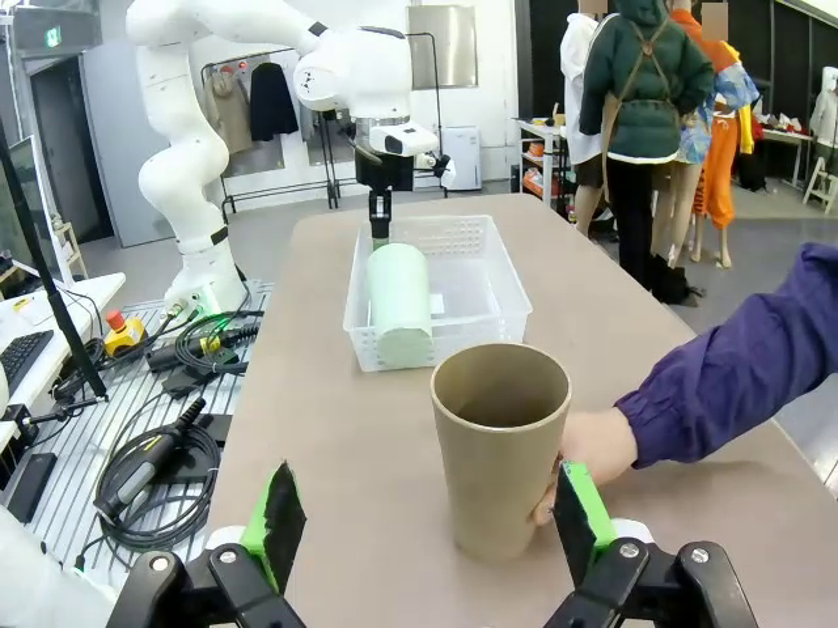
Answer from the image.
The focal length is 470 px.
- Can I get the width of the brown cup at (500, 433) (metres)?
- 0.074 metres
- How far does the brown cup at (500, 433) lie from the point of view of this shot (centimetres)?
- 25.0 centimetres
